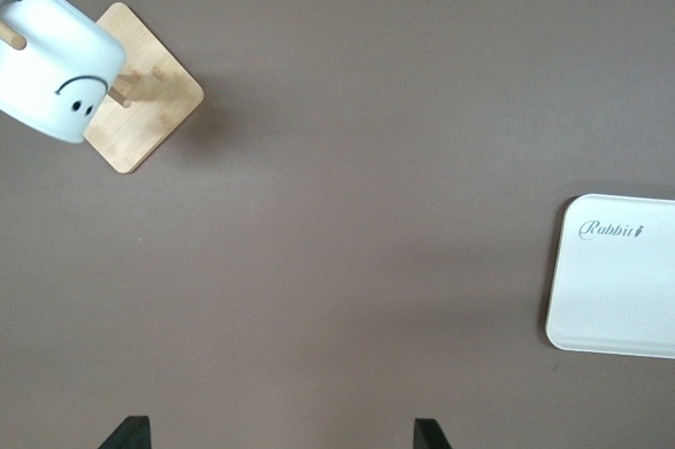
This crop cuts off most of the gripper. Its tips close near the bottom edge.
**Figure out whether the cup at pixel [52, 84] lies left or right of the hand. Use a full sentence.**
With respect to the fingers, the cup at pixel [52, 84] is located on the left.

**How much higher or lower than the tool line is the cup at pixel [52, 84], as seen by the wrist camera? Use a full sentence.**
In the wrist view, the vertical jog that puts the tool tip in line with the cup at pixel [52, 84] is 18.2 cm up.

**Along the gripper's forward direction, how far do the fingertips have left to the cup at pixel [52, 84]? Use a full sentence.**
Measured along the approach axis, the fingertips are short of the cup at pixel [52, 84] by 16.1 cm.

